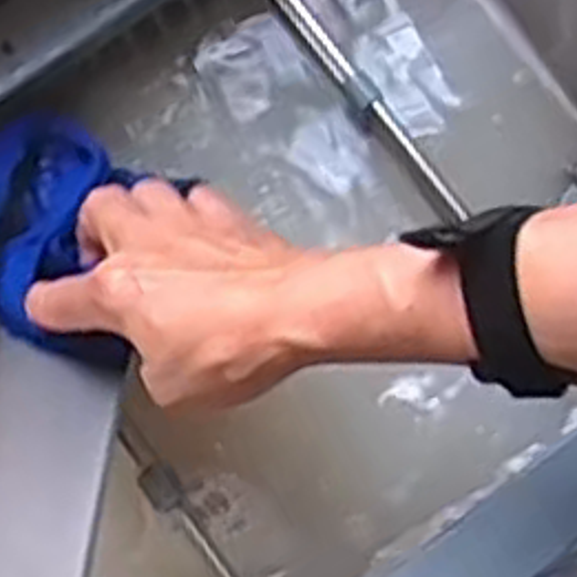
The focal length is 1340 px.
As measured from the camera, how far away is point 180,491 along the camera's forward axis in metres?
0.614

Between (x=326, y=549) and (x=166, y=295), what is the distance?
17.6cm

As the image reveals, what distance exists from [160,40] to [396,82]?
115 mm

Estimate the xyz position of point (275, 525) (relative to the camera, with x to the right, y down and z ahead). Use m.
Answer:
(-0.006, 0.108, 0.614)

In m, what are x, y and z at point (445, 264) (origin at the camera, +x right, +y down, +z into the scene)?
(0.051, -0.008, 0.430)

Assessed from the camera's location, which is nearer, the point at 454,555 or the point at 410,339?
the point at 410,339

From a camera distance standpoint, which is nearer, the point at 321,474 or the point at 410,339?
the point at 410,339

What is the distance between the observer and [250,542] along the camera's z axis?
613 millimetres

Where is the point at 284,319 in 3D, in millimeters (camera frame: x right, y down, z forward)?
(-1, 11, 468)

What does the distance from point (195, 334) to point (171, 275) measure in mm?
26

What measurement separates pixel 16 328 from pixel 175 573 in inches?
5.40

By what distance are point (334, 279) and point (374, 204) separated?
18.7 centimetres

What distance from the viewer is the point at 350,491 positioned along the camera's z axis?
2.015 ft

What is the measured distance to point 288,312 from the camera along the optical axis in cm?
46.7

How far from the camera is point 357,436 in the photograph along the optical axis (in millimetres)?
616

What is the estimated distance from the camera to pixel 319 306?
0.460 meters

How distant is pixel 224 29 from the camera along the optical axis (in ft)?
2.162

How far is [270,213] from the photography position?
642 millimetres

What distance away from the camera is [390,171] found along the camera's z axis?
0.639 metres

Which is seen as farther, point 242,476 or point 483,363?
point 242,476

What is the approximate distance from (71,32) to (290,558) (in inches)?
10.07
